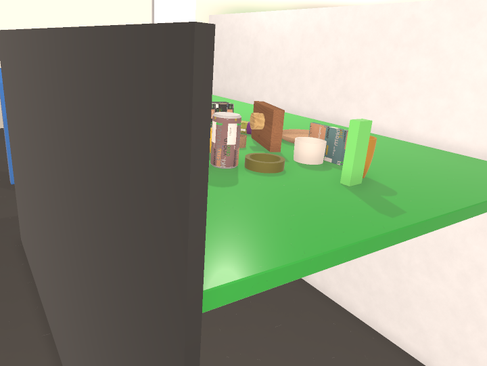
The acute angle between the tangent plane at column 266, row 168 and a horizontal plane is 90 degrees.
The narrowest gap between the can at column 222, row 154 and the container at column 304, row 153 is 16.6 cm.
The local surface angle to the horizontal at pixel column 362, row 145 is 90 degrees.
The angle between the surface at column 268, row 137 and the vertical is 1 degree.
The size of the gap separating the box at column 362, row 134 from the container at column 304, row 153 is 13.1 cm.
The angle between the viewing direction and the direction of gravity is 72 degrees.
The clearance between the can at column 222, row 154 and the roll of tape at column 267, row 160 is 1.5 cm.
